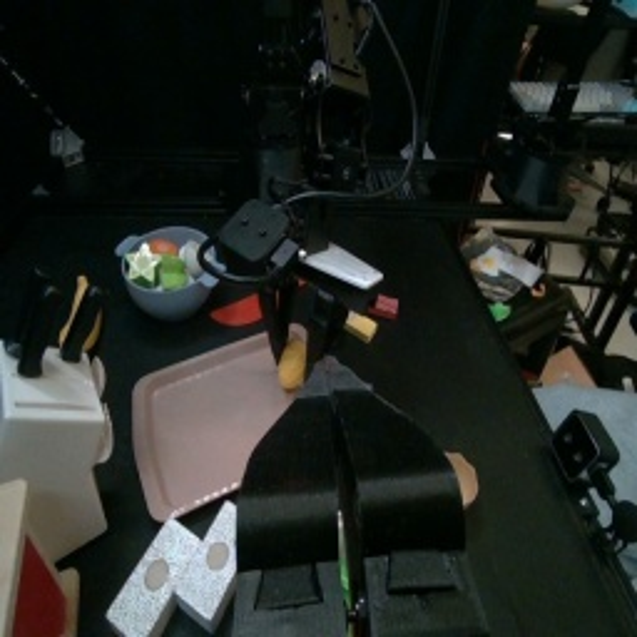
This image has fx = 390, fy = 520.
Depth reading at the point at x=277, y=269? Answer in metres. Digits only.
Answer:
0.304
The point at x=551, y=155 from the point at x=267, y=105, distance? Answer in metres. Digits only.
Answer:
0.651
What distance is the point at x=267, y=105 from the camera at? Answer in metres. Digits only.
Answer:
0.337
